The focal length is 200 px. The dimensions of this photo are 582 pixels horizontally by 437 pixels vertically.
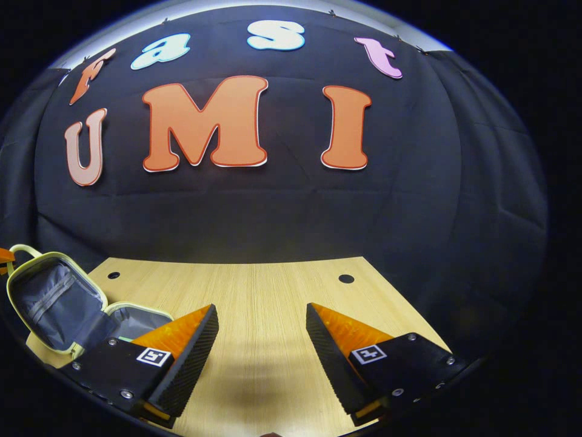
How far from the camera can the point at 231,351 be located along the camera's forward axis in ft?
0.99

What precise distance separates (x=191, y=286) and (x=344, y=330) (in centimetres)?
53.7

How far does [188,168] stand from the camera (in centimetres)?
45.3

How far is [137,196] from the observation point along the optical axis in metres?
0.45

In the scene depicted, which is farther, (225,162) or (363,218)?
(363,218)

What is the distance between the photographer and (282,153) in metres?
0.49

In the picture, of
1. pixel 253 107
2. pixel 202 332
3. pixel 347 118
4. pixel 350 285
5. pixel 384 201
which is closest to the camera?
pixel 202 332

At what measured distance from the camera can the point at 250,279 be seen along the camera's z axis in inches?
22.45

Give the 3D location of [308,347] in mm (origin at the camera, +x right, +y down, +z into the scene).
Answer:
(53, 316, 335)

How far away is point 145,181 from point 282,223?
445 mm

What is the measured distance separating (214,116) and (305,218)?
0.43m

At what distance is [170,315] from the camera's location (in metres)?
0.30

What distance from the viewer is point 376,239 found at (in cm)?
70.5

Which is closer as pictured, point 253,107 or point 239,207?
point 253,107

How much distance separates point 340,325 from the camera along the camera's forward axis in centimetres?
10.7

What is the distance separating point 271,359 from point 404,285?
0.90m

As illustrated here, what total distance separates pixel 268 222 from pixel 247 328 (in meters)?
0.35

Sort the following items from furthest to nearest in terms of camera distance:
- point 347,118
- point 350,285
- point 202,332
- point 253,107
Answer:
point 350,285 > point 347,118 > point 253,107 > point 202,332

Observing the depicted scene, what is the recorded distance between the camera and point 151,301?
396 mm

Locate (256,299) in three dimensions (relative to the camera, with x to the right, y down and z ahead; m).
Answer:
(-0.087, 0.253, 0.484)

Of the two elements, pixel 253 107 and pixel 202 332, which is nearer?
pixel 202 332

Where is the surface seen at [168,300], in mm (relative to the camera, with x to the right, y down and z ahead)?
(-335, 264, 416)

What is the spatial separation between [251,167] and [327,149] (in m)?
0.22
